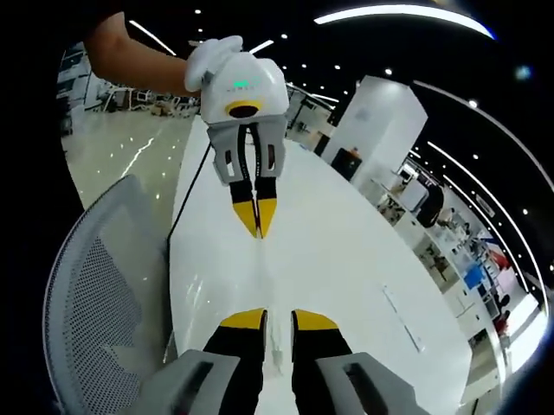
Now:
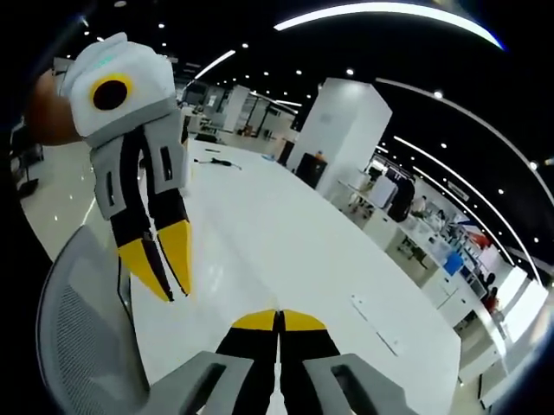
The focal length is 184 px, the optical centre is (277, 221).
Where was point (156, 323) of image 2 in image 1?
[194, 289]
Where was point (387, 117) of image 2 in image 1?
[422, 121]
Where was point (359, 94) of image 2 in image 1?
[396, 95]
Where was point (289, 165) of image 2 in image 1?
[324, 158]
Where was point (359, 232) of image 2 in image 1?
[391, 229]
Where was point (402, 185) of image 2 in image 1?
[433, 191]
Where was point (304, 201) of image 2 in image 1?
[340, 193]
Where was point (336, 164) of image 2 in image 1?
[370, 162]
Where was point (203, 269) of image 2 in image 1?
[248, 240]
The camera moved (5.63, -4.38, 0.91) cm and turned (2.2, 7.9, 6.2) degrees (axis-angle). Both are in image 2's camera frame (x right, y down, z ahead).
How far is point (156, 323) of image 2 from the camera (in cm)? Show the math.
In image 1: (194, 289)
Lens distortion: too large to triangulate
Depth ≈ 24.7 cm
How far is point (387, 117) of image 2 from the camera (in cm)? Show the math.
In image 1: (422, 121)
Lens distortion: too large to triangulate
Depth ≈ 252.0 cm
